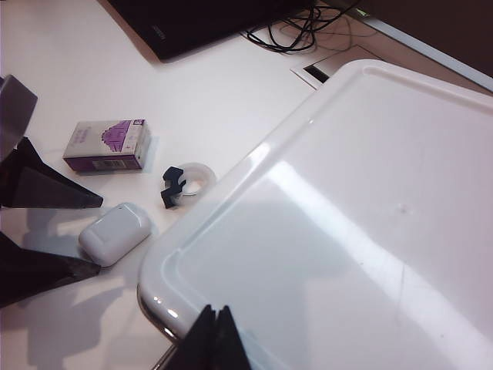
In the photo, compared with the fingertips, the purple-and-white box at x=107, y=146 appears higher.
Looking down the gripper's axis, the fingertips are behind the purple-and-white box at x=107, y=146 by 26.0 cm.
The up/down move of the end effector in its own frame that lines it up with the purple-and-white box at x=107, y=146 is 7.3 cm down.
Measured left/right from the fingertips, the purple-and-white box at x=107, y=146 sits 14.3 cm to the left.
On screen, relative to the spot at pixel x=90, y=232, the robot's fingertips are lower.
